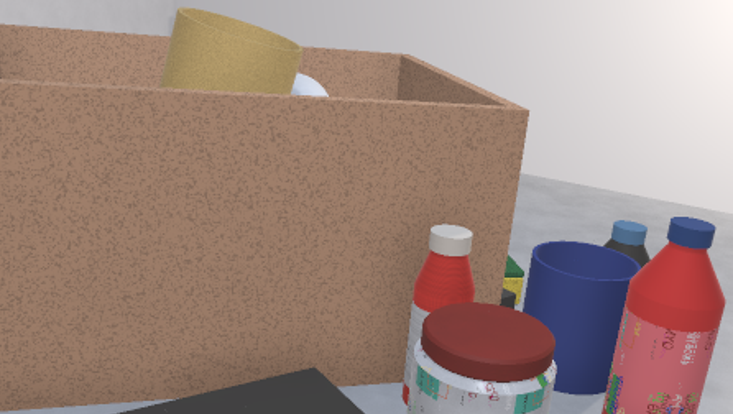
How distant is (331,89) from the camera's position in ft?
2.678

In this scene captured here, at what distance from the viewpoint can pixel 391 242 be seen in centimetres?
56.7

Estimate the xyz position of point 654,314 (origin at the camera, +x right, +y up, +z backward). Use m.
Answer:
(0.196, -0.073, -0.509)

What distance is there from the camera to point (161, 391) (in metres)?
0.559

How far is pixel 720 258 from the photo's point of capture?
95.9 cm

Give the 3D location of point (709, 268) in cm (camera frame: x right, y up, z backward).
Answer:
(23.3, -4.2, -50.9)

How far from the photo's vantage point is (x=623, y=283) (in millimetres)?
582

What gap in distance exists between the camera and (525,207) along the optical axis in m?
1.105

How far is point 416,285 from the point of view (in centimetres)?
55.2

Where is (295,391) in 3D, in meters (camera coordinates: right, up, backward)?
(-0.048, -0.129, -0.538)

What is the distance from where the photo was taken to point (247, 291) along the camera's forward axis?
551 mm

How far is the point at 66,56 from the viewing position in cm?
74.8
